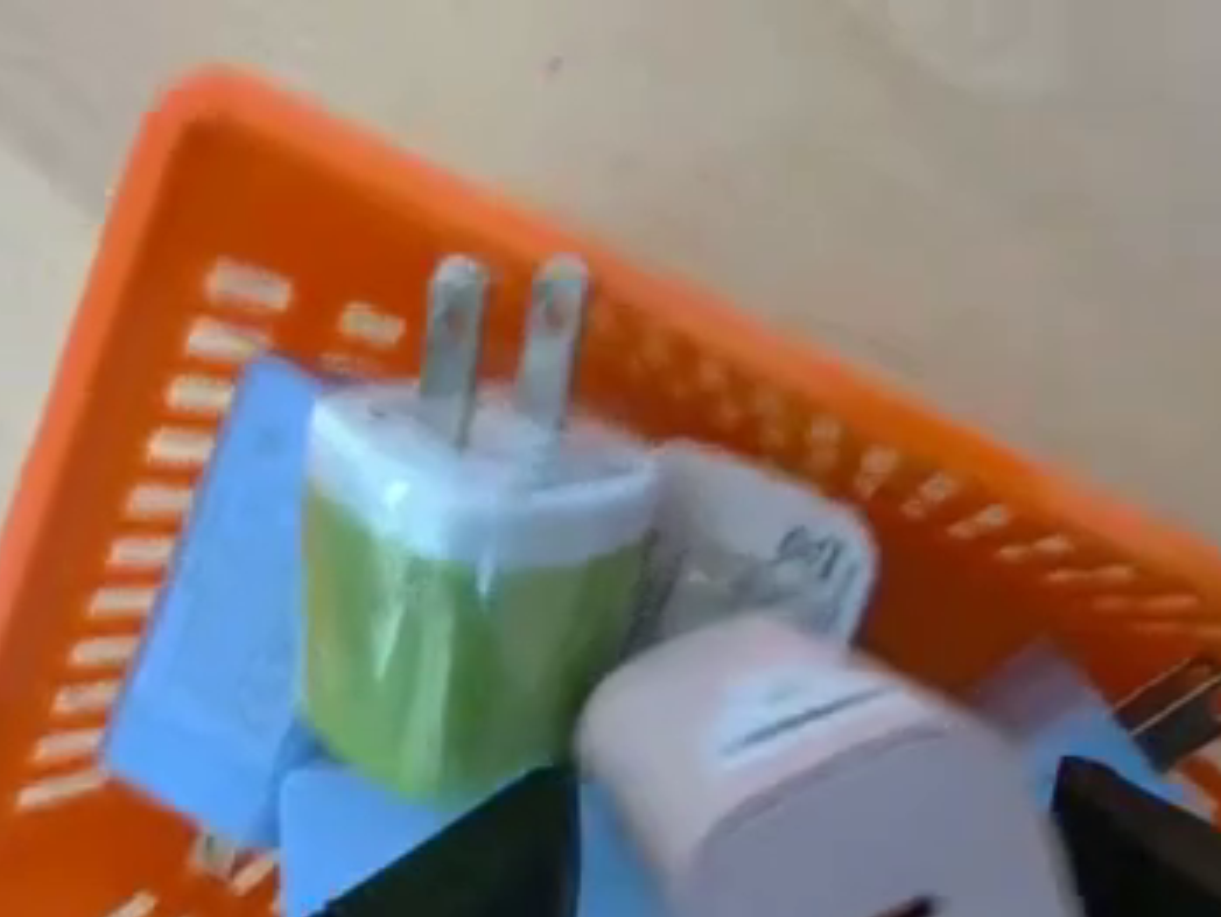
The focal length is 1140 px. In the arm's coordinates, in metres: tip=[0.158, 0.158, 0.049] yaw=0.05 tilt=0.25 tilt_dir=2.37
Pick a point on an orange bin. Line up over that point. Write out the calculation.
Orange bin: at (64, 915)
Spot straight below the gripper: (826, 815)
Offset right in the picture: about -0.098 m
Offset up in the picture: about -0.024 m
Picture right, in the arm's axes = (cos(yaw), sin(yaw)) = (cos(0.05), sin(0.05)) = (0.999, 0.050)
Picture up, in the arm's axes = (-sin(yaw), cos(yaw)) = (-0.050, 0.999)
Move = offset right * picture right + offset up * picture up = -0.098 * (0.999, 0.050) + (-0.024) * (-0.050, 0.999) = (-0.097, -0.029) m
Target = tip + move = (0.158, 0.158) + (-0.097, -0.029) = (0.061, 0.129) m
Distance to move = sqrt((-0.097)^2 + (-0.029)^2) = 0.101 m
Lined up already (within 0.02 m)? 0.101 >= 0.02, so no
